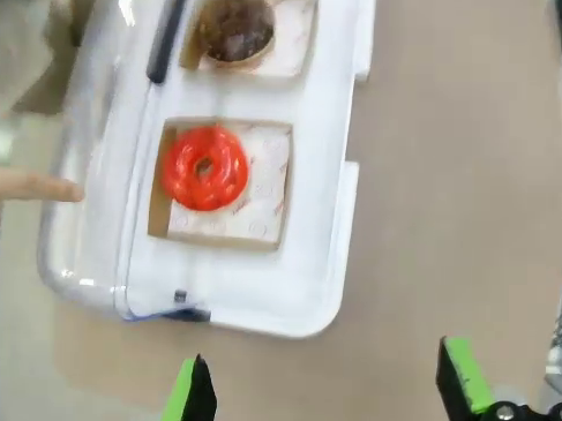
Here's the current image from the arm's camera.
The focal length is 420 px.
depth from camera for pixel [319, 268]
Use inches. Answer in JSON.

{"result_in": 16.3}

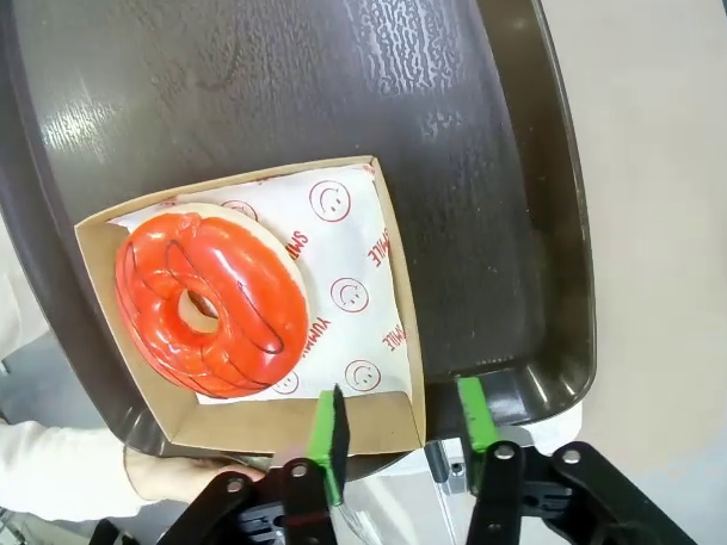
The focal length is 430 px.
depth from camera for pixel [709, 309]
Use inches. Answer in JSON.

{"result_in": 15.2}

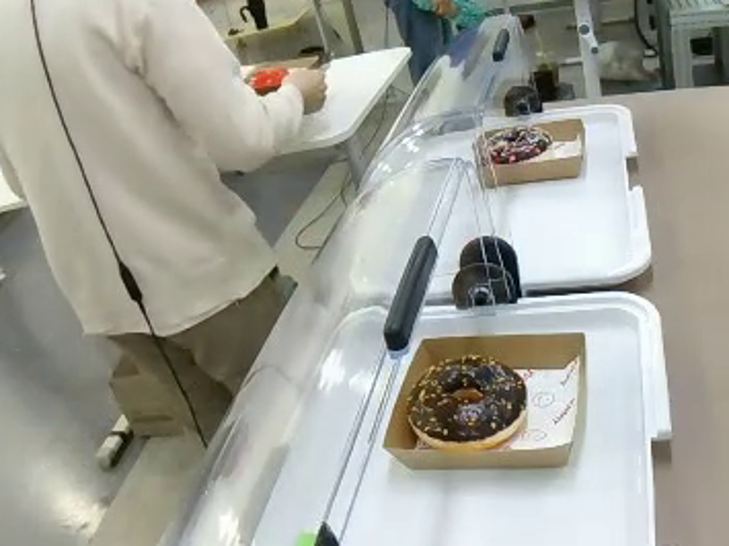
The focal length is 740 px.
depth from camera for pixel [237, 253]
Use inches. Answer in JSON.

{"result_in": 39.8}

